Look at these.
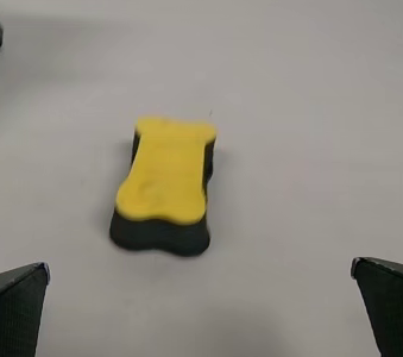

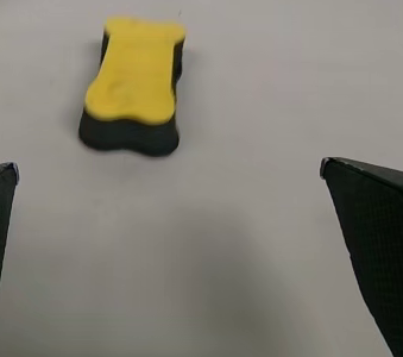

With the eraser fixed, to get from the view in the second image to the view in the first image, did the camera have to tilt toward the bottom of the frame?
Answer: No.
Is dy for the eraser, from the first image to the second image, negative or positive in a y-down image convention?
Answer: Negative.
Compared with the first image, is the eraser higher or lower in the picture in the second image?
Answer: Higher.
